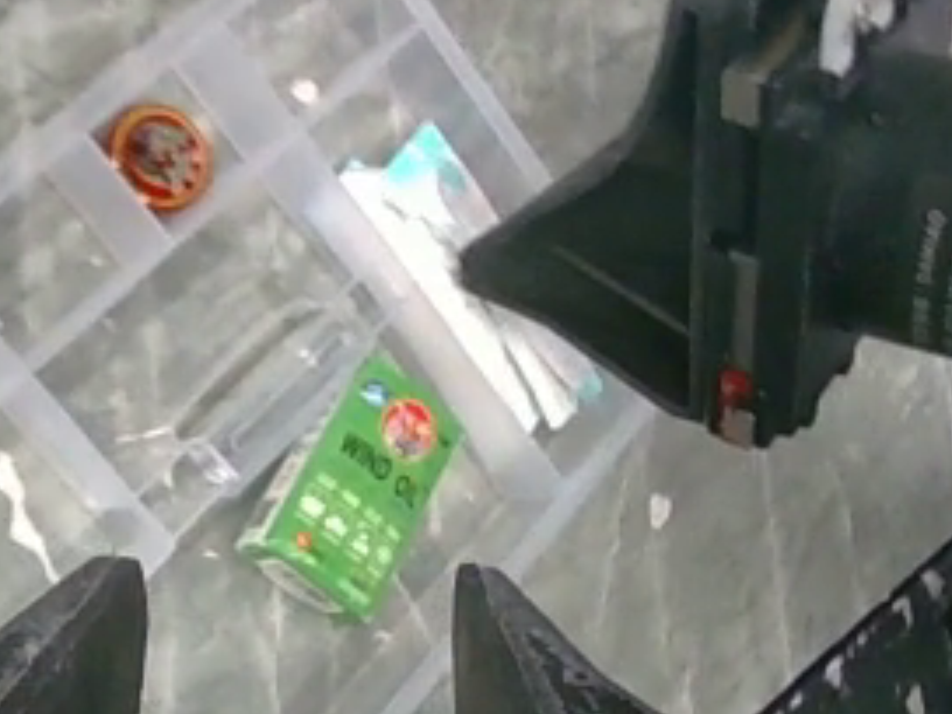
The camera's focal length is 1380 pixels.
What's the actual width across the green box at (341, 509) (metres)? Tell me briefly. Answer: A gripper closing on the green box at (341, 509) needs an opening of about 0.037 m.
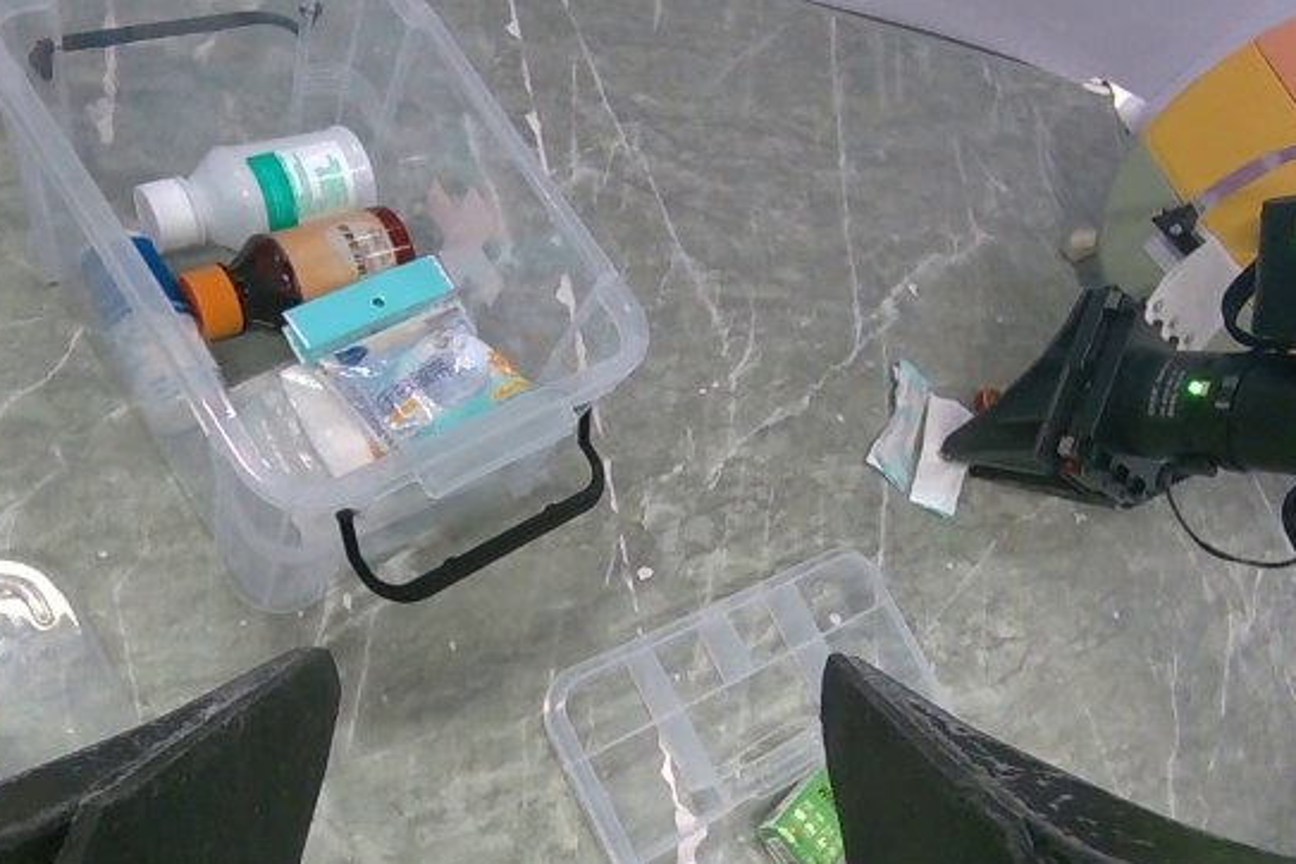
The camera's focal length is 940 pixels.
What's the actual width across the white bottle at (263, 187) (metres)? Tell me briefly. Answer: A gripper closing on the white bottle at (263, 187) needs an opening of about 0.038 m.
